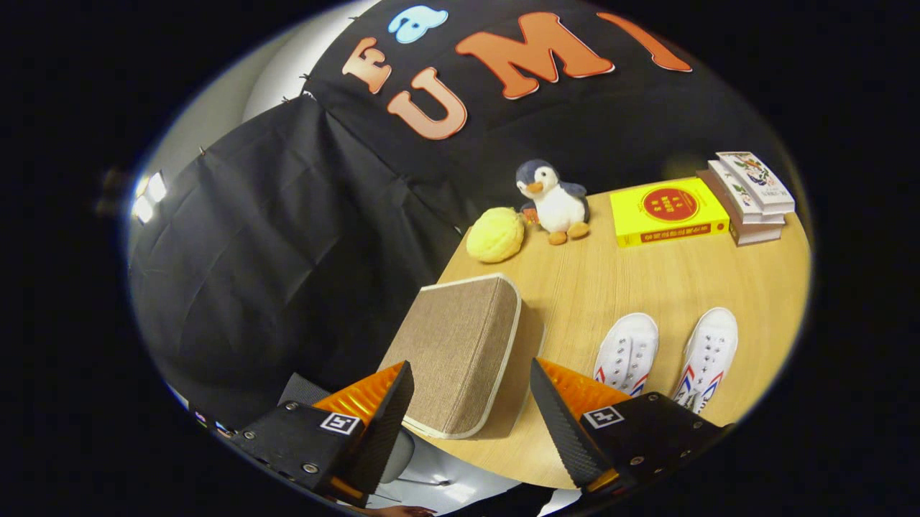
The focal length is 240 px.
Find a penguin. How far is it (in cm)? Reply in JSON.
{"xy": [553, 201], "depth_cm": 51.6}
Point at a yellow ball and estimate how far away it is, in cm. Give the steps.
Location: (495, 234)
Edge pixels: (466, 233), (524, 237)
Size in the image = sqrt((524 - 466)^2 + (237 - 233)^2) = 58 px
Physical size ≈ 15.7 cm
Depth = focal length * physical size / size in the image = 240 * 15.7 / 58 = 65.0 cm
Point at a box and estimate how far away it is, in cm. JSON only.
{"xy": [460, 352], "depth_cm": 27.5}
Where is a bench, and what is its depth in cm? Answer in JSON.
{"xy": [647, 287], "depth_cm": 32.7}
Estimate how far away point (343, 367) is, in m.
0.918
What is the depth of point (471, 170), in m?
0.919
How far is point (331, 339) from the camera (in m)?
0.905
